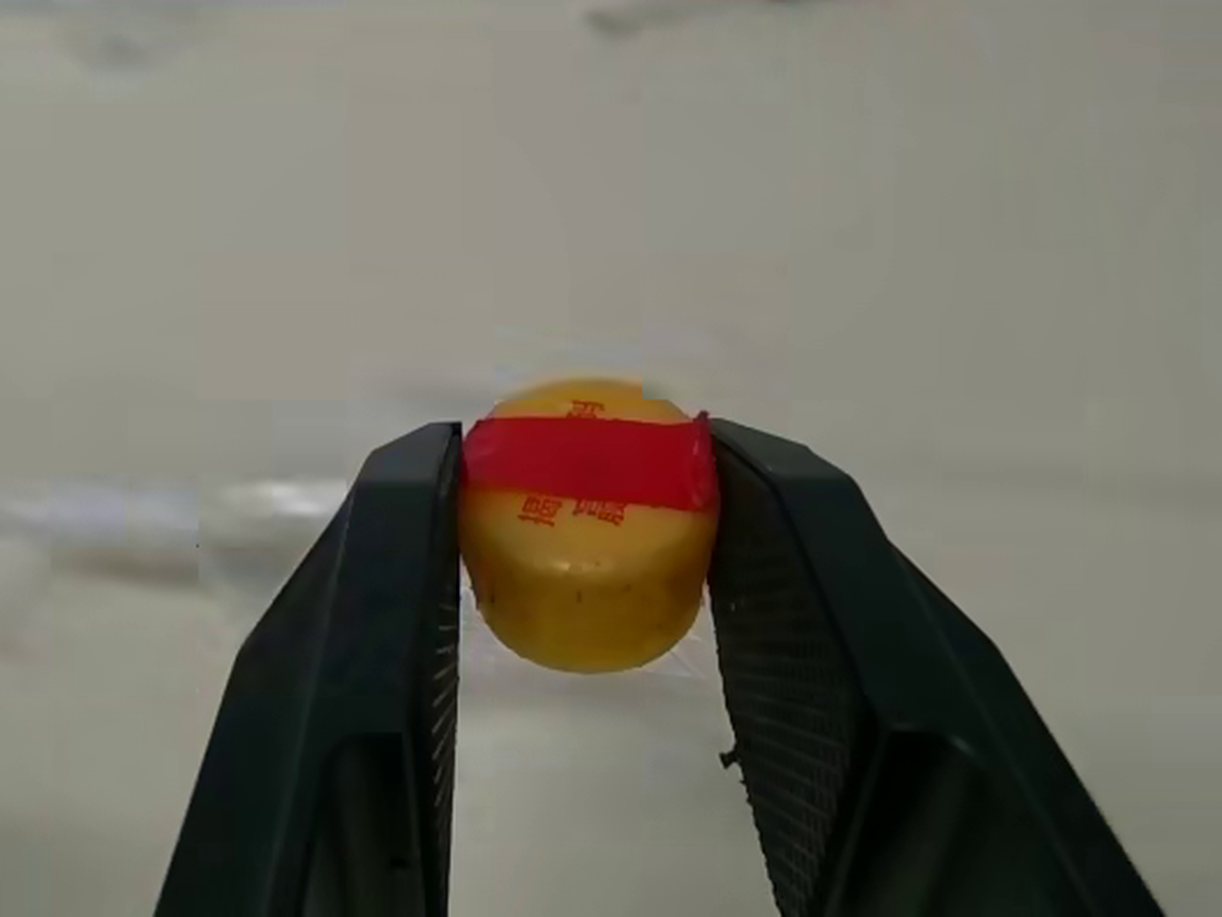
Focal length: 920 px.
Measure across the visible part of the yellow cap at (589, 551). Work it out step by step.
Real size ≈ 2.9 cm
Edges: (589, 379), (589, 671)
Size in the image = 671 − 379 = 292 px
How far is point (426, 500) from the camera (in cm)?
7.7
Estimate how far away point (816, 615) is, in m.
0.066
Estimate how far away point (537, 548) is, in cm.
8.3
